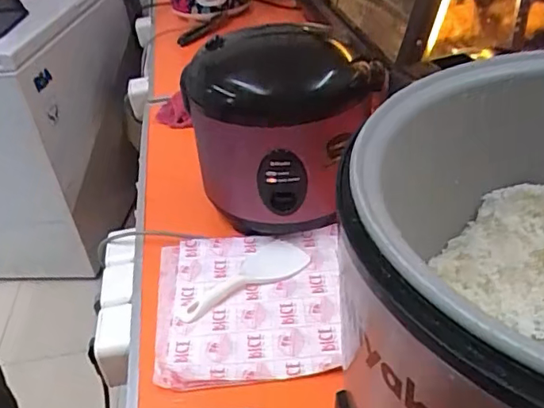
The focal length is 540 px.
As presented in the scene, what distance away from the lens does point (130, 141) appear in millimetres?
1824

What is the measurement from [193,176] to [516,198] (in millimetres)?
773

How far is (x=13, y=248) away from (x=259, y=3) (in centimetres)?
107.6

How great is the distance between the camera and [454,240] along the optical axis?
52.7 cm

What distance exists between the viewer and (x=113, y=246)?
0.79 meters

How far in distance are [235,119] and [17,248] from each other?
129.6 cm

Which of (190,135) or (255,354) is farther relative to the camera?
(190,135)

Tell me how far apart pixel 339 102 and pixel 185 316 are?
347mm

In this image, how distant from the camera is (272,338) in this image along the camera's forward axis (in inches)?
25.42

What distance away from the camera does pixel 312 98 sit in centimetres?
69.5

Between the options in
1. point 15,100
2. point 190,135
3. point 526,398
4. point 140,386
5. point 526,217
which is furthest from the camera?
point 15,100

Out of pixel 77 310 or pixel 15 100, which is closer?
pixel 15 100

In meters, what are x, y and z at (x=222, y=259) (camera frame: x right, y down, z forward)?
(-0.069, 0.078, 0.758)

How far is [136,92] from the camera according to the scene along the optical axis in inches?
48.76

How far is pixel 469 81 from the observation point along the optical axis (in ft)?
1.46

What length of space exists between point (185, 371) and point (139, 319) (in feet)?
0.37

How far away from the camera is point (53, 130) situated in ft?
4.92

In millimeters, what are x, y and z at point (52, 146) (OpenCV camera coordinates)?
(-609, -160, 1508)

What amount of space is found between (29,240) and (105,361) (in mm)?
1165

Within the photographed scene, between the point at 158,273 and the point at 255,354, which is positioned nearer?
the point at 255,354

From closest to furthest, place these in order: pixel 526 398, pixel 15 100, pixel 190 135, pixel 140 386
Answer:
pixel 526 398
pixel 140 386
pixel 190 135
pixel 15 100

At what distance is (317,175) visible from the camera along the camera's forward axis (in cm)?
73.1

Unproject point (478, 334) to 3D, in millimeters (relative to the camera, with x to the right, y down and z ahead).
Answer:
(87, 55, 229)
